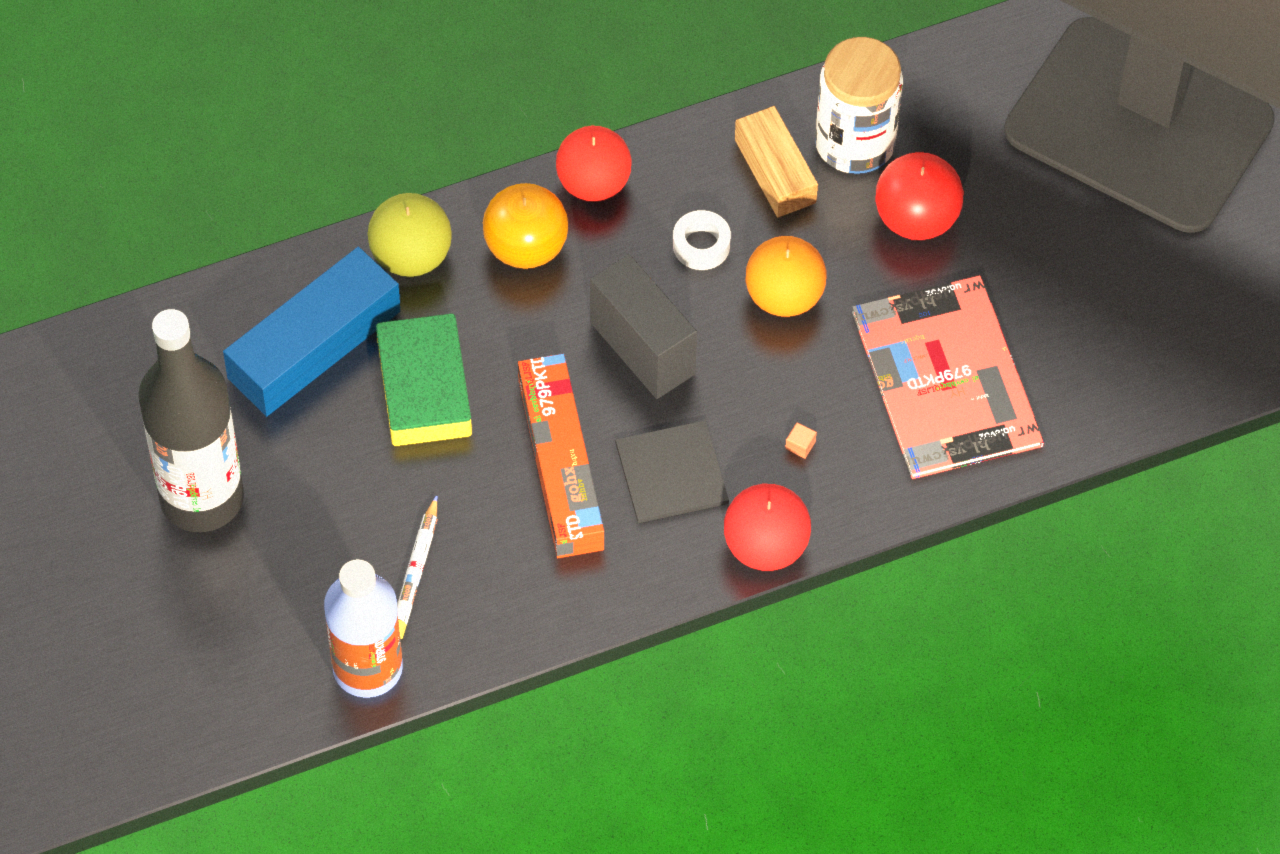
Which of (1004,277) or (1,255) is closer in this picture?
(1004,277)

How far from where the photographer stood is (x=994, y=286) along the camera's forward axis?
3.71 m

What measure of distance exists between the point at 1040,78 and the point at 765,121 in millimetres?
274

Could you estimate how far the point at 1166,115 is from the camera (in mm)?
3774

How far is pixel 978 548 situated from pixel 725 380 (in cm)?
78.4

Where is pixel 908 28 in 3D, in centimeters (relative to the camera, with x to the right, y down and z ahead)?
(31.6, -46.9, 470.3)

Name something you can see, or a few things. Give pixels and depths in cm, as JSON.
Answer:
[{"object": "block", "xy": [312, 331], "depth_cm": 362.5}, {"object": "bottle", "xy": [363, 631], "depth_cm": 339.5}]

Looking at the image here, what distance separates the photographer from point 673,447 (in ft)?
11.88

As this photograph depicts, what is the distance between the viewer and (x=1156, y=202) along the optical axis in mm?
3749

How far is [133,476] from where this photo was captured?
3.61 metres

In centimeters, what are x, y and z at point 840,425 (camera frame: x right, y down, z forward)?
(18.3, -0.1, 364.1)

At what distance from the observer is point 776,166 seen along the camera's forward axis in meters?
3.73

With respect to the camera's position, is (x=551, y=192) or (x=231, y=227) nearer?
(x=551, y=192)

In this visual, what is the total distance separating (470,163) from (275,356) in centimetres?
103.1

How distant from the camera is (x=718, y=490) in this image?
3.60m

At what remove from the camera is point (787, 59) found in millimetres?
4680

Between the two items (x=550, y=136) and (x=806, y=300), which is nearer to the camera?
(x=806, y=300)

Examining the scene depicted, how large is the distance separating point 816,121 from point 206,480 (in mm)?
693
